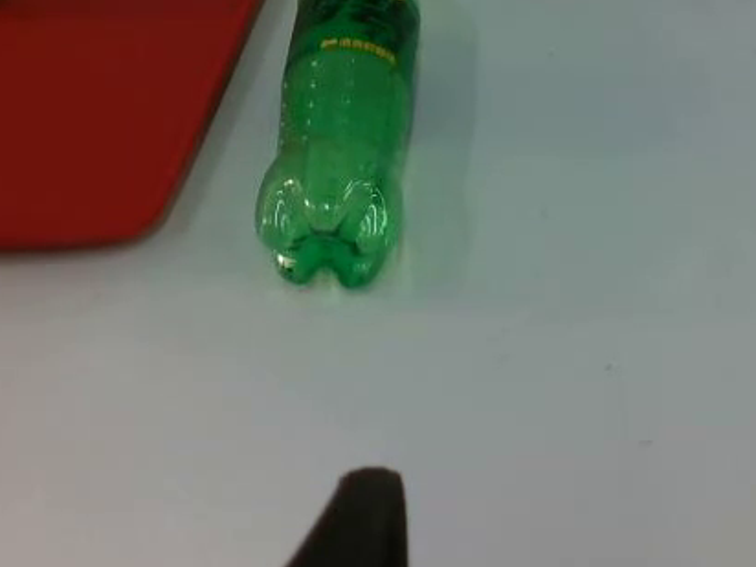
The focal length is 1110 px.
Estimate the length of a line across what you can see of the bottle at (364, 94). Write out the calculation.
Real size ≈ 5.9 cm
Opposite edges: (283, 87), (411, 99)
Size in pixels = √((411 − 283)² + (99 − 87)²) = 129 px
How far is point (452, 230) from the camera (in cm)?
51.1
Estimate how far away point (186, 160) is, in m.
0.535
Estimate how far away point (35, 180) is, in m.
0.528
